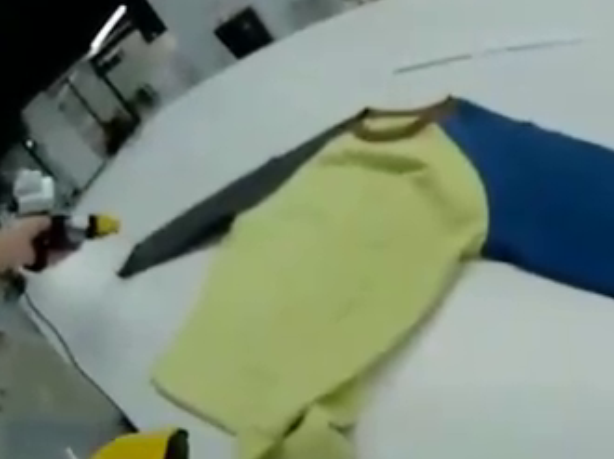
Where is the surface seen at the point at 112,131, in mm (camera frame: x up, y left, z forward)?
(1547, 3127, 5566)

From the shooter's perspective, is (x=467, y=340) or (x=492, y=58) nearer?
(x=467, y=340)

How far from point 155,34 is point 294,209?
11.828 ft

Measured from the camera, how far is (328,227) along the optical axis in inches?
14.83

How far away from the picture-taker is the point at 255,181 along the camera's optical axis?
0.542 meters

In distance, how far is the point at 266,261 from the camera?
0.396m

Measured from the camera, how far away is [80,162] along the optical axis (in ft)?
17.715

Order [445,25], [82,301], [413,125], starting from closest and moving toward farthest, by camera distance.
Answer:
[413,125] → [445,25] → [82,301]

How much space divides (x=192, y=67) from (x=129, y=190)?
271.3 centimetres

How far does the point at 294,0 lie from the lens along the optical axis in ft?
9.095

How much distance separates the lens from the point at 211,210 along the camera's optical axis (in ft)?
1.857

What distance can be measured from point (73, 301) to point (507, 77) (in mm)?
907

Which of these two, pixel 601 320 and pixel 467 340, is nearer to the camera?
pixel 601 320

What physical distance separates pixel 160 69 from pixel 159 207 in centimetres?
340.7

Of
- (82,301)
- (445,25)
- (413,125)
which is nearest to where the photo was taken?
(413,125)

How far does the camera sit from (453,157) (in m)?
0.329

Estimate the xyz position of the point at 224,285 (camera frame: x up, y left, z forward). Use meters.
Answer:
(-0.057, 0.089, 0.413)

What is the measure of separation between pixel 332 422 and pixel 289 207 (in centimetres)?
26.8

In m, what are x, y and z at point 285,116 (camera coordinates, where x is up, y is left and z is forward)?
(0.197, 0.043, 0.676)

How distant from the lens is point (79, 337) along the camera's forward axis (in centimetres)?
61.7

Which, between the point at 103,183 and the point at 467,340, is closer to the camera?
the point at 467,340

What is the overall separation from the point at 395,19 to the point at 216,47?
2691mm

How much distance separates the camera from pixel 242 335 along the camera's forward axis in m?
0.343
